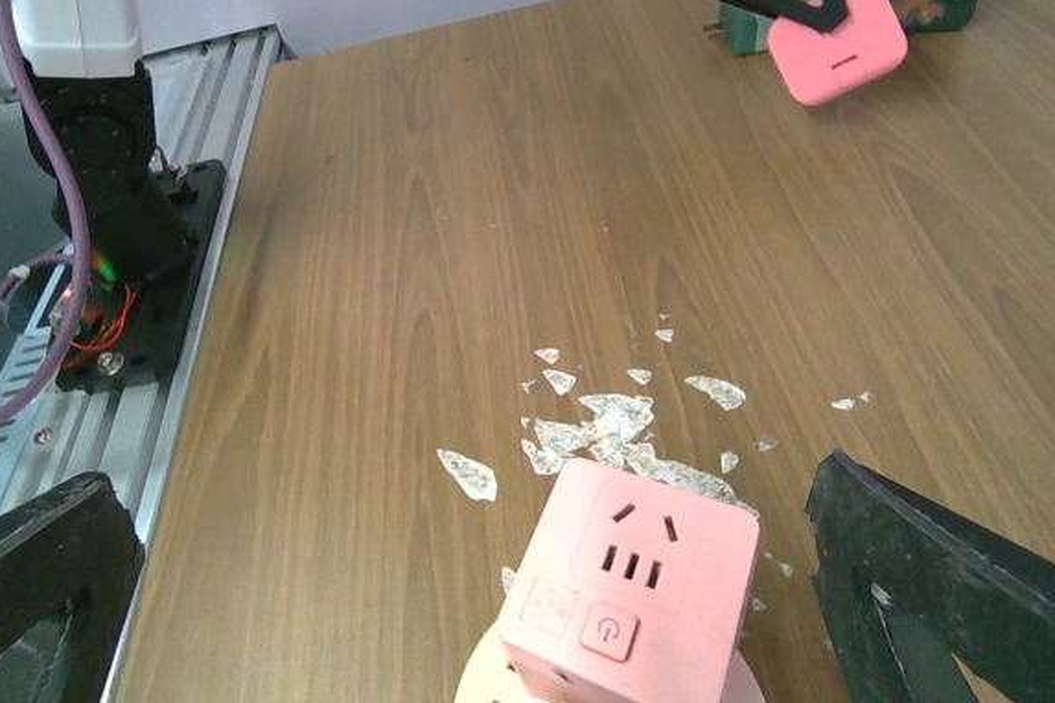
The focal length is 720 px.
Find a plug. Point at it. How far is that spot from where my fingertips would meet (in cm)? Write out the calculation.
Where the fingertips would meet: at (472, 511), depth ~ 9.6 cm
Plug: at (623, 611), depth ~ 18.9 cm
Forward = object depth - fingertip depth = 18.9 - 9.6 = 9.3 cm
Right of the fingertips ~ 4.0 cm
Down from the fingertips ~ 5.9 cm
Straight-line distance = sqrt(forward**2 + right**2 + down**2) = sqrt(9.3**2 + 4.0**2 + 5.9**2) = 11.7 cm
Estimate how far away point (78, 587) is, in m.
0.082
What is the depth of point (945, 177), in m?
0.390
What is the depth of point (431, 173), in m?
0.490
